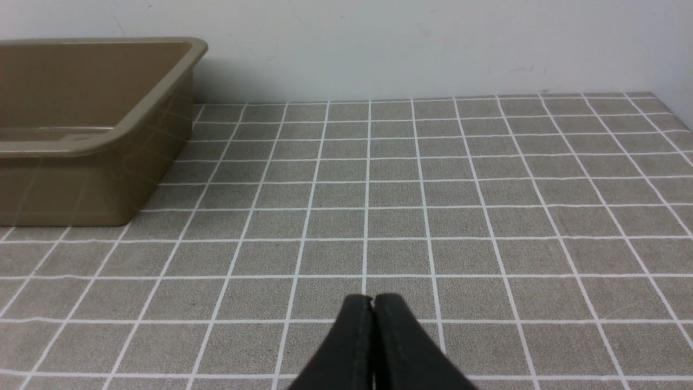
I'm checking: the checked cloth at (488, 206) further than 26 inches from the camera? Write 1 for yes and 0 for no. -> 0
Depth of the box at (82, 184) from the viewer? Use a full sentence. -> From the lens, the box at (82, 184) is about 14.4 inches away.
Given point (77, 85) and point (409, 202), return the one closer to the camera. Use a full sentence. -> Looking at point (77, 85) and point (409, 202), the camera sits closer to point (409, 202).
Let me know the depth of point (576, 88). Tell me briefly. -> Point (576, 88) sits 22.4 inches from the camera.
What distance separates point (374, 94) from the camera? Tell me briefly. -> The photo places point (374, 94) at a depth of 22.6 inches.
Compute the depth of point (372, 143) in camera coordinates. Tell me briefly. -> The scene depth at point (372, 143) is 19.6 inches.
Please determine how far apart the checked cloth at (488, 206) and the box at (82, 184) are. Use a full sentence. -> In the real scene, the checked cloth at (488, 206) and the box at (82, 184) are separated by 12.4 inches, point to point.
